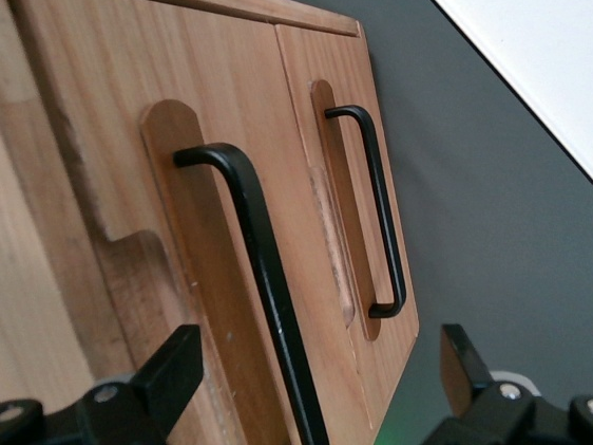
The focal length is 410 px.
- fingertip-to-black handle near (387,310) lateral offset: 45 millimeters right.
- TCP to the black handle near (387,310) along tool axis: 163 millimeters.
